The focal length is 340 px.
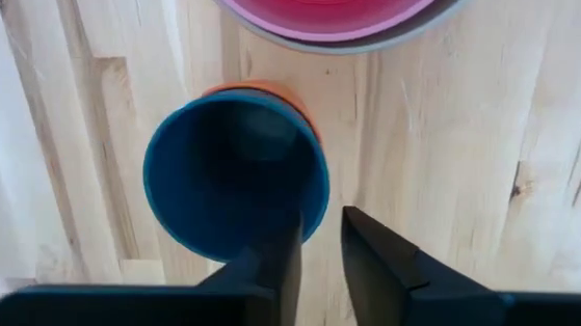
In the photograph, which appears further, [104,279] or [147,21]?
[104,279]

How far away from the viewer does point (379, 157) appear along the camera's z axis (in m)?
0.274

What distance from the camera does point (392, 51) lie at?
0.247 metres

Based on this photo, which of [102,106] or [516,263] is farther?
[516,263]

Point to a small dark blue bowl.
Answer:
[228,174]

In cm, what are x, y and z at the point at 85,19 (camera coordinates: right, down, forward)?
(-15.1, -10.6, 24.6)

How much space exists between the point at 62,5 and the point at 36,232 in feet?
0.665

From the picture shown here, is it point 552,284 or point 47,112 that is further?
point 552,284

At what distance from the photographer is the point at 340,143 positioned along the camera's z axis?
27.1cm

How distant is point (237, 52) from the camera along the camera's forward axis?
0.250 meters

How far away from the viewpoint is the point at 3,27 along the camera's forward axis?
249 millimetres

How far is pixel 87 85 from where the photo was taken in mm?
262

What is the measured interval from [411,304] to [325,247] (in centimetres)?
25.2

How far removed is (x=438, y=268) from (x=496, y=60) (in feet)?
0.784

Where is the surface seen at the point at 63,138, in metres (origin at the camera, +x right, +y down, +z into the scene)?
(-0.189, -0.020, 0.276)

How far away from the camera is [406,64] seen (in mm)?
250

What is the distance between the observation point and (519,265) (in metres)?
0.303

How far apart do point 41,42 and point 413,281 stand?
30.6 centimetres
